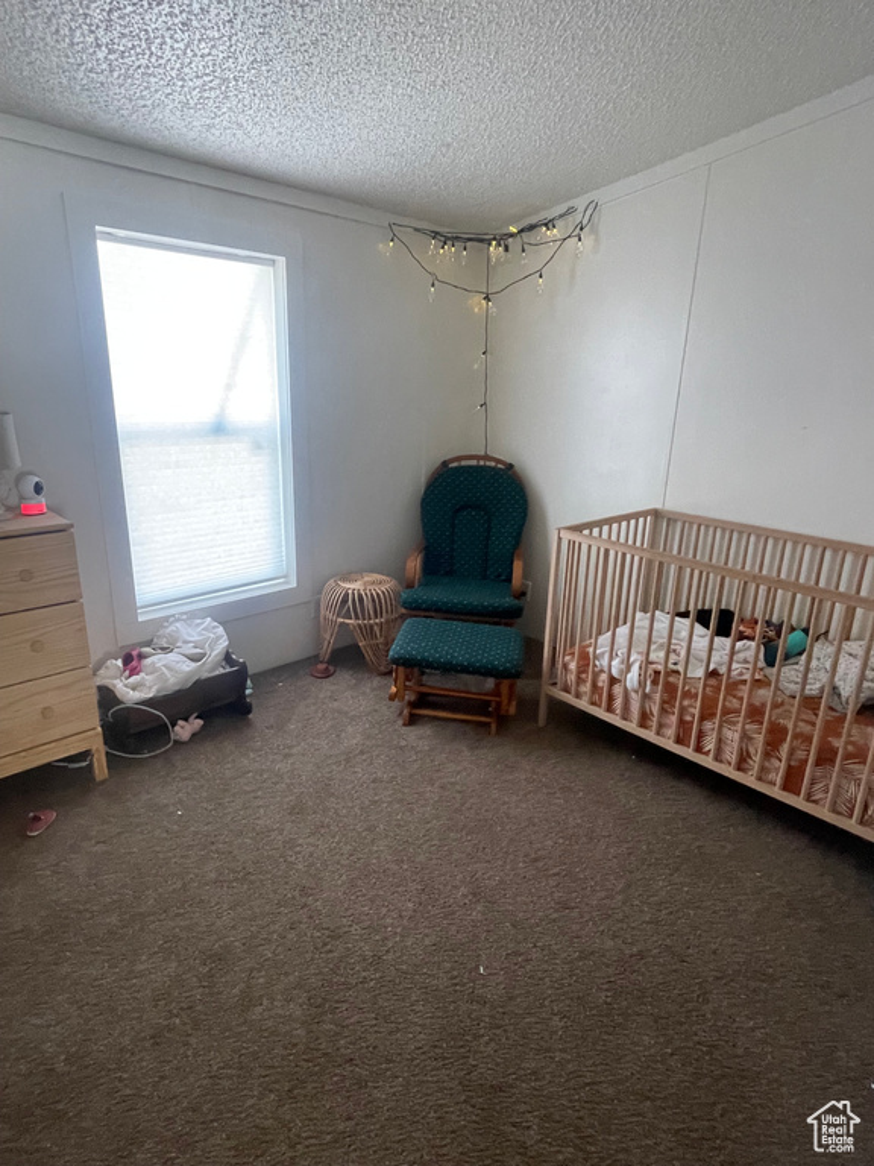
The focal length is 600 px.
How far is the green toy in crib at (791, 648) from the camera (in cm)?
228.3
